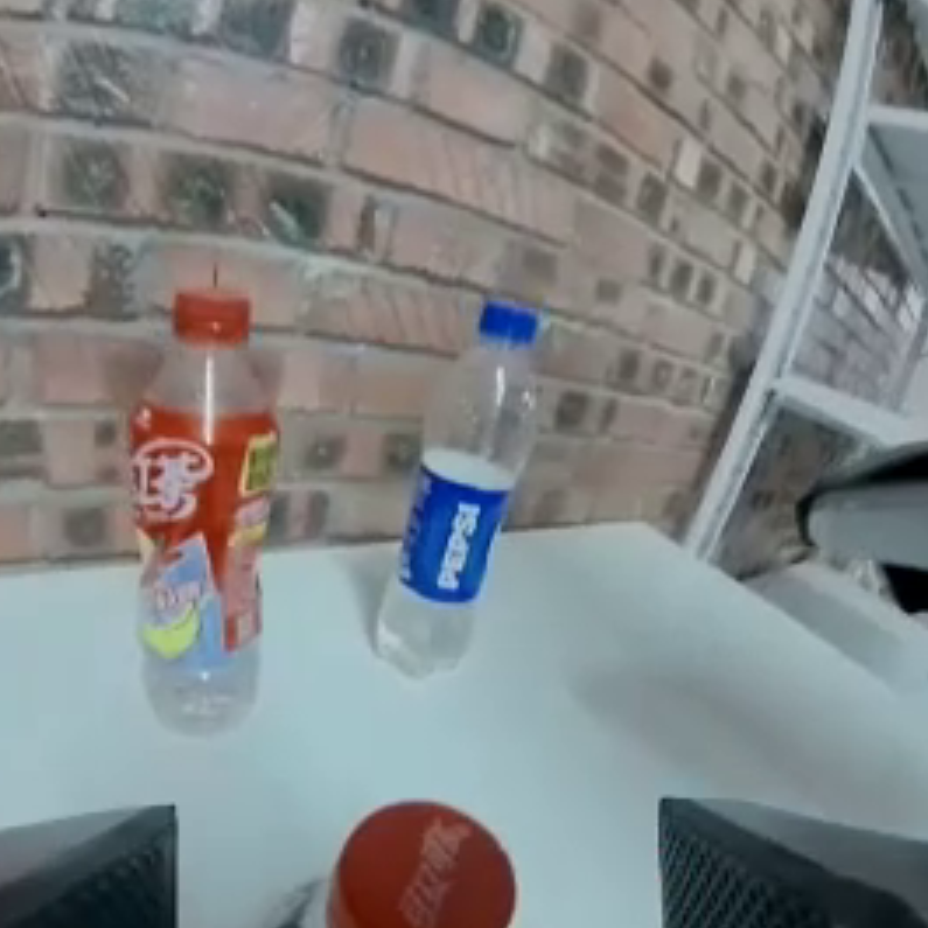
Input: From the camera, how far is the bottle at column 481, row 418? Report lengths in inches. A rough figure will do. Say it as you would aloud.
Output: Eleven inches
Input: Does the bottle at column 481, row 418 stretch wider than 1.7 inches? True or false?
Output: True
